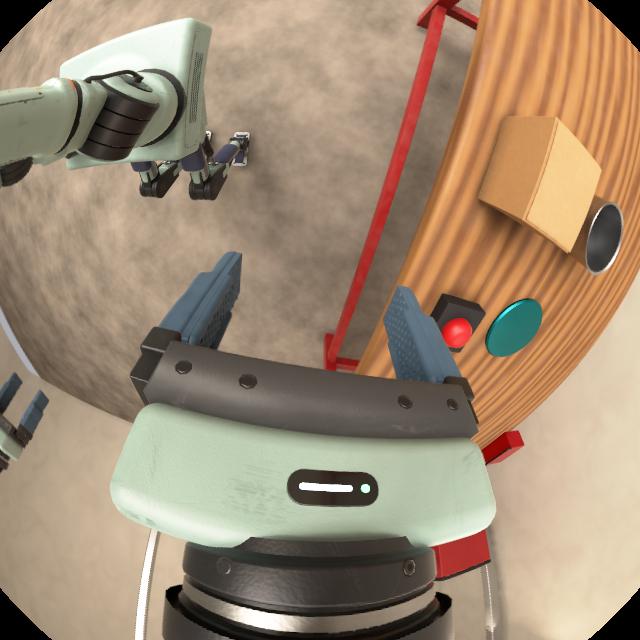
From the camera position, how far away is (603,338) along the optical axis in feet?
3.473

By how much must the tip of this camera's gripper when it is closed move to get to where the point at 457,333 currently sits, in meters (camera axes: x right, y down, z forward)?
(0.253, 0.045, 0.262)

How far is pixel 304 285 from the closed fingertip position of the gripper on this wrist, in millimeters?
1207

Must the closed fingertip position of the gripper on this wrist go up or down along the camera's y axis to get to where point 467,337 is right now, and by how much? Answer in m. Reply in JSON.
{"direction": "down", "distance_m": 0.053}

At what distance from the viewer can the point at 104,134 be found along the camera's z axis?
154 millimetres

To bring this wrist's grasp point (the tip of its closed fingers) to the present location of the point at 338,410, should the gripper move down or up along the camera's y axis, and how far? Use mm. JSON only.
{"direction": "down", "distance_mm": 42}

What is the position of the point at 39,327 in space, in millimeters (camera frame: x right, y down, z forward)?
(-3285, 88, 1609)

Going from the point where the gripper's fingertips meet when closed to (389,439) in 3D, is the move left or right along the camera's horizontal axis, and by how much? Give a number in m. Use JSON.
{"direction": "right", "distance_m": 0.019}

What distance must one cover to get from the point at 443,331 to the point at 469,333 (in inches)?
2.04

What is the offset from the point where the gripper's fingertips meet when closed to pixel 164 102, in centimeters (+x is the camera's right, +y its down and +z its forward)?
(-23.1, -30.5, 7.0)

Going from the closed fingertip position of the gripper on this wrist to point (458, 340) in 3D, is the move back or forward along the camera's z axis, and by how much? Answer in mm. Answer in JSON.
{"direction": "forward", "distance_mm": 269}

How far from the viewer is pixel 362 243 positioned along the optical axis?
1.192 meters

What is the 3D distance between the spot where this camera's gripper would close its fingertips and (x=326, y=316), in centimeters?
131.8

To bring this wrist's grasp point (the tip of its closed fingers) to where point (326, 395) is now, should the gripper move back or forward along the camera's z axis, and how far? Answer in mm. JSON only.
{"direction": "back", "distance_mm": 90}

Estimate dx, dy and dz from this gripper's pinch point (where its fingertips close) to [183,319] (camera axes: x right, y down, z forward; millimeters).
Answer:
(-49, 20, -68)

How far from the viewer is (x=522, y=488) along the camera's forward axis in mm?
1441

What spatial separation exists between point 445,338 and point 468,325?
5.2cm

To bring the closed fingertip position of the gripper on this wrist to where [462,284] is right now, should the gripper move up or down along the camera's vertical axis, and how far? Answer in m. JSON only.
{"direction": "up", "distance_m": 0.047}

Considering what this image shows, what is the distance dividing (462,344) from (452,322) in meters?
0.050

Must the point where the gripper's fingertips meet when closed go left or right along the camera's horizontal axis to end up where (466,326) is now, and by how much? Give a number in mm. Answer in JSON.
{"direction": "right", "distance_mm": 273}
